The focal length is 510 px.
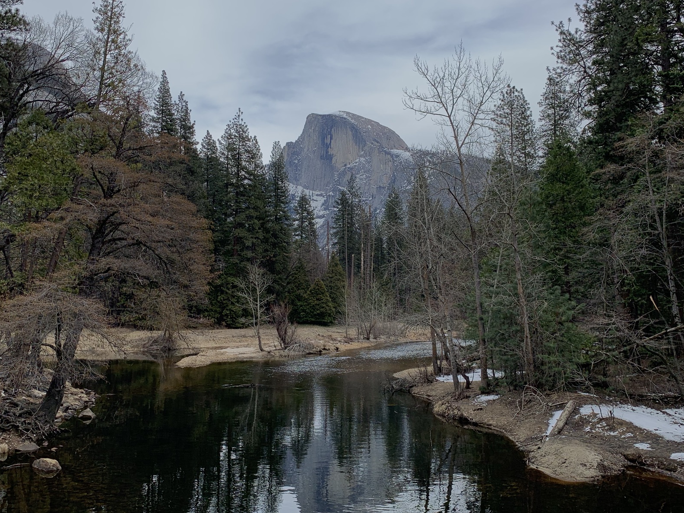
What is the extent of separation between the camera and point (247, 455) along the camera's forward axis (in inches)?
518

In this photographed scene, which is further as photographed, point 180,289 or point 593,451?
point 180,289

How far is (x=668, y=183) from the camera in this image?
47.4 ft

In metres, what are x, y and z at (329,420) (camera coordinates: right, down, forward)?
(-0.42, 5.41, 16.79)

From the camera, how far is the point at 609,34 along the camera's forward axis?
60.5 feet

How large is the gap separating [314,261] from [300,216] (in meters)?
5.83

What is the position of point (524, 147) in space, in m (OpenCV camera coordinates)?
(8.05, -4.84, 22.41)

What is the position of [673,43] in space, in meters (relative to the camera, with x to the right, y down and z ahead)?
(10.54, -6.76, 16.13)

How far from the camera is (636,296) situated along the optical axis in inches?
710

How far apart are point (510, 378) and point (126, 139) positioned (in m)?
15.2

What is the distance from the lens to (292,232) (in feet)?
202

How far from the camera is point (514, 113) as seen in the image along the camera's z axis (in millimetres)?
17436

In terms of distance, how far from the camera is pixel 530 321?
15959mm

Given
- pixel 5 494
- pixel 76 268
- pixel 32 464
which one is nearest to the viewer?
pixel 5 494

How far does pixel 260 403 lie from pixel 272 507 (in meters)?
9.48

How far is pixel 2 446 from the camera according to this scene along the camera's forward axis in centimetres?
1223

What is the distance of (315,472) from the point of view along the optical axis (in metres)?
11.9

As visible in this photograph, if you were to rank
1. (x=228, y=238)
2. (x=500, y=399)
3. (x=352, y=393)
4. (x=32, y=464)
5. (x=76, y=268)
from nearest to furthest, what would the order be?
(x=32, y=464)
(x=76, y=268)
(x=500, y=399)
(x=352, y=393)
(x=228, y=238)

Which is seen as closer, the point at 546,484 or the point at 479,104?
the point at 546,484

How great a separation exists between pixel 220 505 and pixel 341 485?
2705 mm

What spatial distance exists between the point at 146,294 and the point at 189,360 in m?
6.72

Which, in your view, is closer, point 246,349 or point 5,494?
point 5,494

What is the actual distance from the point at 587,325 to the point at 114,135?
52.3 feet
